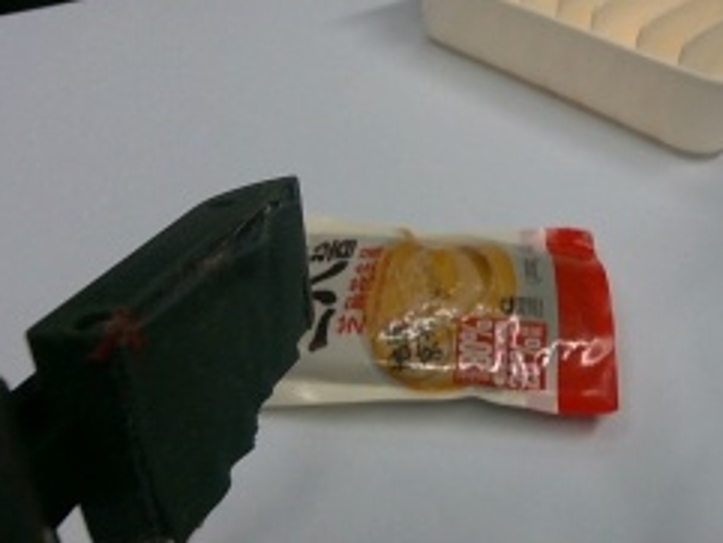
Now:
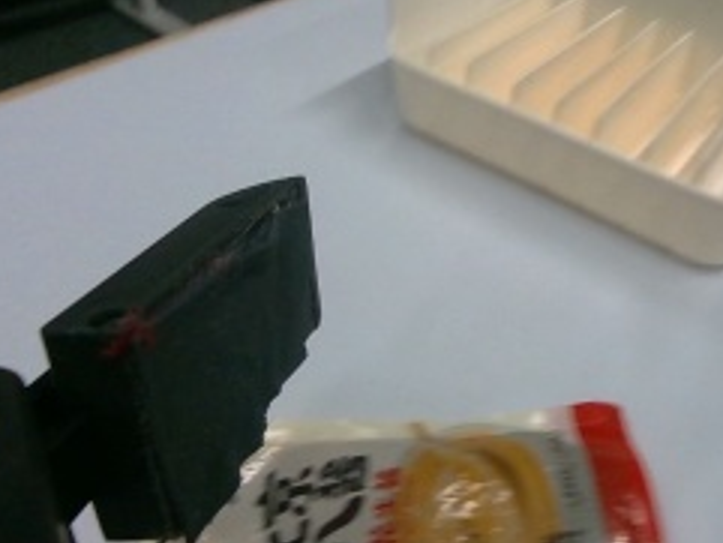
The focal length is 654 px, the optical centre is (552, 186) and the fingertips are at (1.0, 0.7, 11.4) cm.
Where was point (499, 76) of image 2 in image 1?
out of view
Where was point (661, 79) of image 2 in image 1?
out of view
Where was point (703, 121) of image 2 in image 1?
[697, 18]
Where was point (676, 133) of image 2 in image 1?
[670, 24]
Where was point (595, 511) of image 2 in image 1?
[552, 295]
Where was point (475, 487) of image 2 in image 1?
[446, 261]
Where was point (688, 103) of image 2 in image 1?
[684, 4]
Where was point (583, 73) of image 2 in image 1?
out of view
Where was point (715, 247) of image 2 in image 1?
[699, 131]
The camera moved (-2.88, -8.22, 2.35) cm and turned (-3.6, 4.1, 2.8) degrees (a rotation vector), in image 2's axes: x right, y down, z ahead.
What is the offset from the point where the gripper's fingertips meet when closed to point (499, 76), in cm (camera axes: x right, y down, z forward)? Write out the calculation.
In image 1: out of view, so can't triangulate
Depth by eye ≈ 35.3 cm
Right of the camera = (x − centre x) × depth / focal length = (499 − 552) × 35.3 / 654 = -2.9 cm
Down from the camera = (y − centre y) × depth / focal length = (76 − 186) × 35.3 / 654 = -5.9 cm
From the fingertips = (right, down, depth) − fingertips = (-2.9, -5.9, 35.3) − (1.0, 0.7, 11.4) = (-3.9, -6.6, 23.9) cm
Between the fingers? no
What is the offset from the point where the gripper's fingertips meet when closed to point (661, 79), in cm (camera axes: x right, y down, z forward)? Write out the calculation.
In image 1: out of view, so can't triangulate
Depth by eye ≈ 36.6 cm
Right of the camera = (x − centre x) × depth / focal length = (661 − 552) × 36.6 / 654 = 6.1 cm
Down from the camera = (y − centre y) × depth / focal length = (79 − 186) × 36.6 / 654 = -6.0 cm
From the fingertips = (right, down, depth) − fingertips = (6.1, -6.0, 36.6) − (1.0, 0.7, 11.4) = (5.1, -6.7, 25.2) cm
Between the fingers? no
